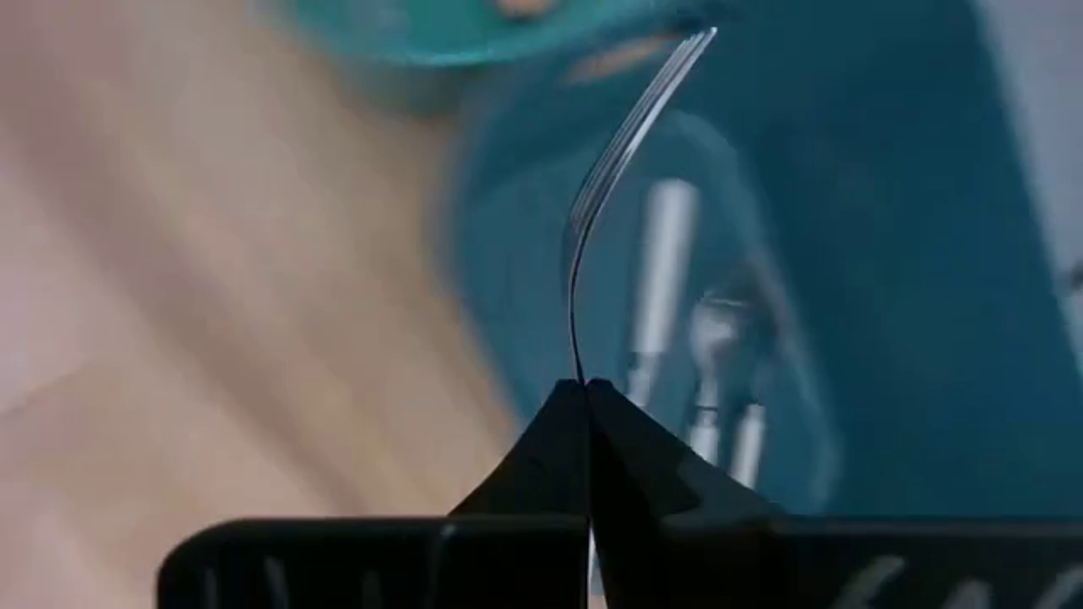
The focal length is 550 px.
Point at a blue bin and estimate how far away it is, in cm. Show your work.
Position in the image: (833, 127)
Opposite edges: (452, 258), (1046, 258)
Size in the image = 1046 − 452 = 594 px
Real size ≈ 21.9 cm
Depth = focal length × real size ÷ size in the image = 550 × 21.9 ÷ 594 = 20.3 cm
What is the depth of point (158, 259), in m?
0.21
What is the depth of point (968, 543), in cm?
3.6
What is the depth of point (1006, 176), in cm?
18.2
